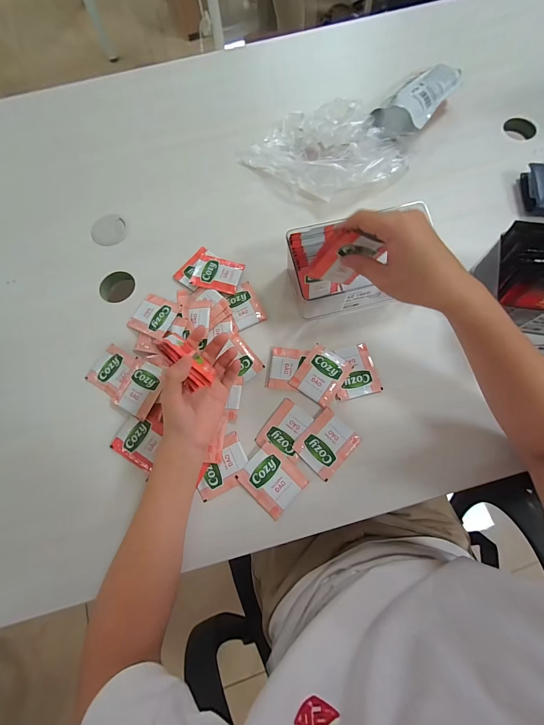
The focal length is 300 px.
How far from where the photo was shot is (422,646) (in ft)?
0.88

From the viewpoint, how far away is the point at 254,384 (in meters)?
0.44

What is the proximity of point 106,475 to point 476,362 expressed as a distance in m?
0.89

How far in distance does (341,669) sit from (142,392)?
0.38m

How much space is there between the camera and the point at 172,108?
748mm

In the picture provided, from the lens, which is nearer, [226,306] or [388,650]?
[388,650]

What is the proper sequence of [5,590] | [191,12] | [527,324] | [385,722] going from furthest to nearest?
[191,12] > [5,590] > [527,324] > [385,722]

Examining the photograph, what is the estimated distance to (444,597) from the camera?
1.006ft

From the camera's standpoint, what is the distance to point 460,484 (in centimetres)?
40.9

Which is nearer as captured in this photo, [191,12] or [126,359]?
[126,359]

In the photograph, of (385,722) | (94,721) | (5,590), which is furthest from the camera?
(5,590)

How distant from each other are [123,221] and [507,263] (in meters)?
0.61

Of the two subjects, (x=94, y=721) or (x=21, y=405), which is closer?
(x=94, y=721)

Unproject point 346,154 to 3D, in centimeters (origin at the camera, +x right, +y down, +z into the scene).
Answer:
(13.1, -36.6, 52.9)

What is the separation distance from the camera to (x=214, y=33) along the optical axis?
5.071 feet

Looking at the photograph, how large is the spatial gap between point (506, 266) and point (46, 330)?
859 mm

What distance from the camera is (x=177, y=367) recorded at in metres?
0.34

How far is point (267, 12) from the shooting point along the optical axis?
5.512ft

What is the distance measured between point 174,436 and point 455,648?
325 millimetres

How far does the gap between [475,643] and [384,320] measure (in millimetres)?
360

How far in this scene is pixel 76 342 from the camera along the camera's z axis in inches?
28.39

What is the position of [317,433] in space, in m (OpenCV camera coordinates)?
(0.063, 0.098, 0.413)

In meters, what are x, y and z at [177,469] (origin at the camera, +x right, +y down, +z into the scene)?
(-0.112, 0.128, 0.357)
